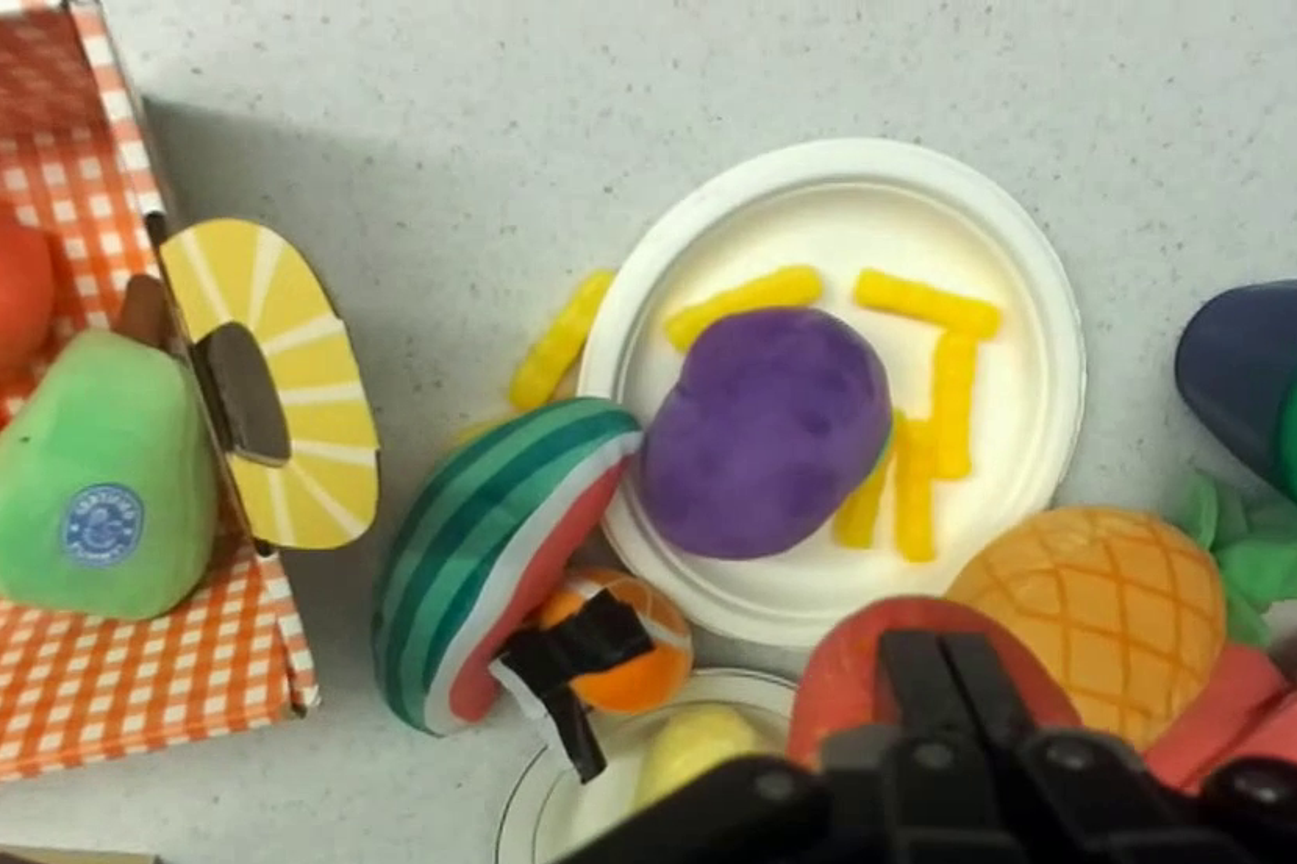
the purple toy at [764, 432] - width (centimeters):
6.4
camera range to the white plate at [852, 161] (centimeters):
35.2
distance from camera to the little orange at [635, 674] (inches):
14.4
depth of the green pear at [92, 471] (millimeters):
303
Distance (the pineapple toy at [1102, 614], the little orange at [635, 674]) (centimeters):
14.8
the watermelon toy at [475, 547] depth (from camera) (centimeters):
33.4
